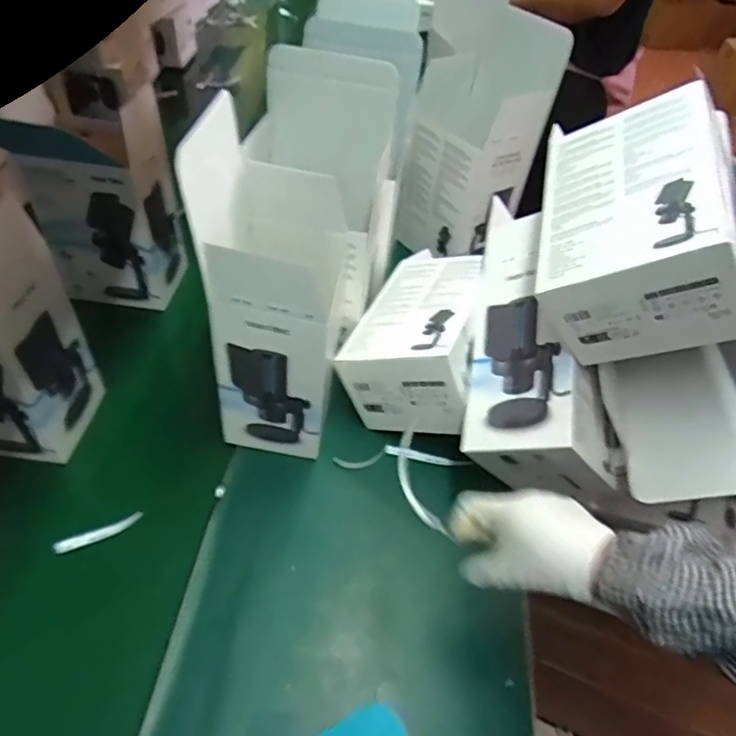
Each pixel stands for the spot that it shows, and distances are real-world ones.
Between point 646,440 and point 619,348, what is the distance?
0.119 metres

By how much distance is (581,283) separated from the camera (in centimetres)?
47.9

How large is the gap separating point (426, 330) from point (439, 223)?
0.326m

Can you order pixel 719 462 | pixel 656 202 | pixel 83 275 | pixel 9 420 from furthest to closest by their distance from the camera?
pixel 83 275 > pixel 9 420 > pixel 719 462 > pixel 656 202

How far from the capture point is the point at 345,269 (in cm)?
65.3

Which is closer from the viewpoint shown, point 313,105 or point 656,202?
point 656,202

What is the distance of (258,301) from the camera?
19.94 inches

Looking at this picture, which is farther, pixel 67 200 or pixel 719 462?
pixel 67 200

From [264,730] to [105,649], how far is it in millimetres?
552

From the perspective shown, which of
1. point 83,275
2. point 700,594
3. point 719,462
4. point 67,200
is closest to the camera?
point 700,594

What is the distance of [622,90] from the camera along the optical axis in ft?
4.215

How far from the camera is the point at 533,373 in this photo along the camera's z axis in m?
0.568

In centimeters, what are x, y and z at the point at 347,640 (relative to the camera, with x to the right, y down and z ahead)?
(-2.0, 27.5, 55.9)

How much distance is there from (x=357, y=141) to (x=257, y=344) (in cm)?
28.3

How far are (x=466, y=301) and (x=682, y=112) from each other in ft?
0.929

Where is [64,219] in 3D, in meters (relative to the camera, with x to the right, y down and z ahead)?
(-0.415, -0.202, 0.756)

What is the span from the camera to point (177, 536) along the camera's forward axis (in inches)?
39.72

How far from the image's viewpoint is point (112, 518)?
0.950 meters

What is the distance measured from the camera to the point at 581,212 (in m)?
0.520

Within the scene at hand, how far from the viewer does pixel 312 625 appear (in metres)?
0.563

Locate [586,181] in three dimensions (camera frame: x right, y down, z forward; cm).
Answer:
(21.3, -18.2, 53.9)

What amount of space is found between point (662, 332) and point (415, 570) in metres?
0.351

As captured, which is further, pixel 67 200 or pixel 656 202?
pixel 67 200
